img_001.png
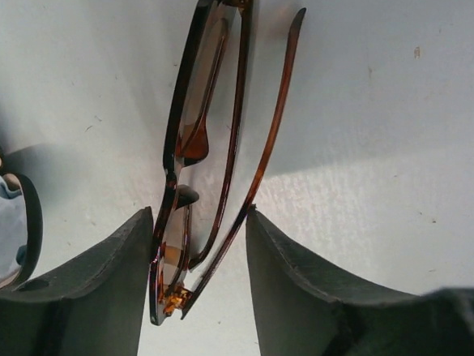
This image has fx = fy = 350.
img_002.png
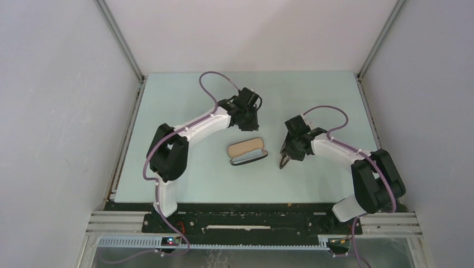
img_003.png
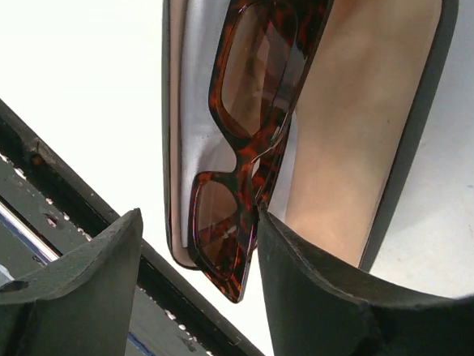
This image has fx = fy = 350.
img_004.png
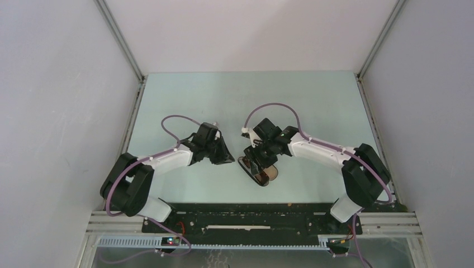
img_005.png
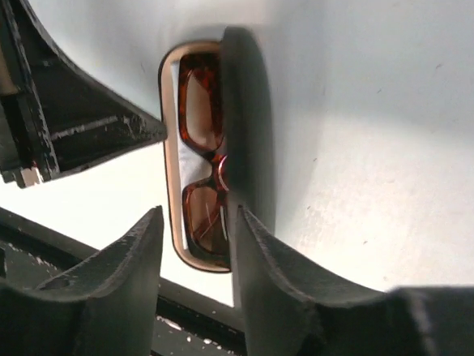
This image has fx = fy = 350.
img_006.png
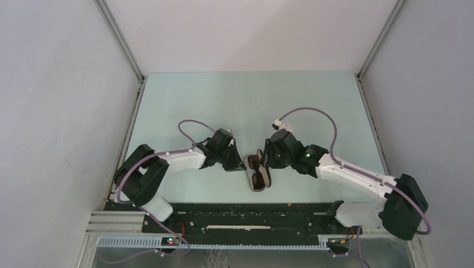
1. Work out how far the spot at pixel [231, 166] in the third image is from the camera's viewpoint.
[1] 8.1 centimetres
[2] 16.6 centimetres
[2]
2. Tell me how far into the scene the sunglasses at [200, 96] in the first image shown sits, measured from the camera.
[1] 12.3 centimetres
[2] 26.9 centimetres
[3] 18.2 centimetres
[1]
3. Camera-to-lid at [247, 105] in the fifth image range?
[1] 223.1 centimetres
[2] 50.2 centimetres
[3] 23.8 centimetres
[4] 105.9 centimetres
[3]
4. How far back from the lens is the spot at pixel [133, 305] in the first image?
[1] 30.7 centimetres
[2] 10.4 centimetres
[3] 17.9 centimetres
[2]
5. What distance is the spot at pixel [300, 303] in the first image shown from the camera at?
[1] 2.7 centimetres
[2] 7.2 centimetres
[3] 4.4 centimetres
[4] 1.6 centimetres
[2]
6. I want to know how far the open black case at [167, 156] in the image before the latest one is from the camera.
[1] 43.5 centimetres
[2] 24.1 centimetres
[2]
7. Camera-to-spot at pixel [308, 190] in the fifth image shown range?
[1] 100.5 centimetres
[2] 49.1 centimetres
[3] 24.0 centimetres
[3]
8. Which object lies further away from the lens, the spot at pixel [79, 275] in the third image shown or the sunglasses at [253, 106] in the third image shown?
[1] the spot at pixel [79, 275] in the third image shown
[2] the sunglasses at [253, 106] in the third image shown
[2]
